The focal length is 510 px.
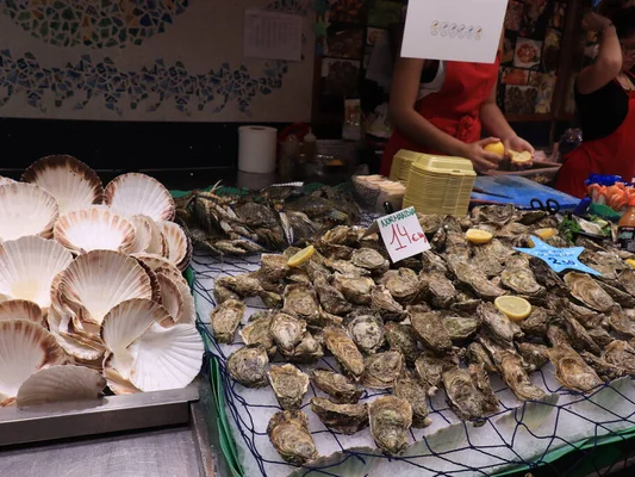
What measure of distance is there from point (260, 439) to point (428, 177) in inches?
47.8

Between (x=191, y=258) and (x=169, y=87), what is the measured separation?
2.05 metres

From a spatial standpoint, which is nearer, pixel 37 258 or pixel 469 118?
pixel 37 258

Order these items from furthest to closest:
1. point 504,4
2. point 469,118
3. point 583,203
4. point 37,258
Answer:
point 469,118 → point 583,203 → point 504,4 → point 37,258

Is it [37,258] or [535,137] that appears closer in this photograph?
[37,258]

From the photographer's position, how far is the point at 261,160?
3.24 meters

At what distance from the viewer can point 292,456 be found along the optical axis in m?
0.84

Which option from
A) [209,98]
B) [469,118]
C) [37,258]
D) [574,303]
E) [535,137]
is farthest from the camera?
[535,137]

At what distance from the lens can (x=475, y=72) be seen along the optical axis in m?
2.59

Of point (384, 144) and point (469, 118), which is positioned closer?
point (469, 118)

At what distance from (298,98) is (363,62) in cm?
53

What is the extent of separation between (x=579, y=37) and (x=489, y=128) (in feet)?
8.48

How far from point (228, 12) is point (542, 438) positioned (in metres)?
2.98

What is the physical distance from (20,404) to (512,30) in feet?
15.0

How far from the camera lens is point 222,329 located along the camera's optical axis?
1.18 meters

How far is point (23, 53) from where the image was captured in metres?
2.79

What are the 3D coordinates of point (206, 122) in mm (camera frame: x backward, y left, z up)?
(-3324, 732, 767)

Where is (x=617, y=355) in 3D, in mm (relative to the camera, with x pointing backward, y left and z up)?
(-1225, -718, -281)

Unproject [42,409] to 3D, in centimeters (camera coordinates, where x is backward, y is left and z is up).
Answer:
(-82, 45, -28)

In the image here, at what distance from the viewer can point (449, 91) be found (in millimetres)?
2620

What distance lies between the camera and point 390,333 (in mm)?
1214

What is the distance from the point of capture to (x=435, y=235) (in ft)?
5.47

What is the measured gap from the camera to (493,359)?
46.0 inches
